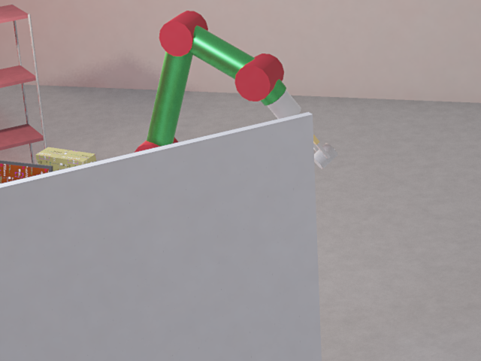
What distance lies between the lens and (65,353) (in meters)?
3.02

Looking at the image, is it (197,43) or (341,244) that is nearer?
(197,43)

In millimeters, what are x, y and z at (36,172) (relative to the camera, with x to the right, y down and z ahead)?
(-572, -22, 3503)

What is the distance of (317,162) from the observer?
3537 millimetres

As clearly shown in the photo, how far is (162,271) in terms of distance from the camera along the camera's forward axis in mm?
3075

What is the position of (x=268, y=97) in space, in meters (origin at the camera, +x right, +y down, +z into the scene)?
(0.078, -0.228, 3.440)

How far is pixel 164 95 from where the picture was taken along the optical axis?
363.1cm

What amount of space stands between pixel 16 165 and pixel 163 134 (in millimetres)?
446

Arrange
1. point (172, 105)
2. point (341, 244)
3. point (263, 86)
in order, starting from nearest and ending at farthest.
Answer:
point (263, 86), point (172, 105), point (341, 244)

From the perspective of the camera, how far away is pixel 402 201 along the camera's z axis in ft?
18.25

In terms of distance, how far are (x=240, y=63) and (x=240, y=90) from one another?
0.252 ft

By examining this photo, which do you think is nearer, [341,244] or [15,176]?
[15,176]

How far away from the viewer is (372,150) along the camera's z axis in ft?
20.17

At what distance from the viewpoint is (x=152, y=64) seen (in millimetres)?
7140

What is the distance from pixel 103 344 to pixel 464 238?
2470 mm

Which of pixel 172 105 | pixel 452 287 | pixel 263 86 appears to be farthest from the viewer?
pixel 452 287

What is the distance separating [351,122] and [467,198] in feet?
3.70

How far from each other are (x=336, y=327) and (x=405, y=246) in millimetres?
720

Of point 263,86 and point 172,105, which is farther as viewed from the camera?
point 172,105

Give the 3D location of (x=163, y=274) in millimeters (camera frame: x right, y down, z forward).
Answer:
(-190, 230, 3078)

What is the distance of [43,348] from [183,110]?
3.94 metres

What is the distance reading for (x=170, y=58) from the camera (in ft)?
11.74

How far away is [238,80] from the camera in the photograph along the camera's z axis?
11.220ft
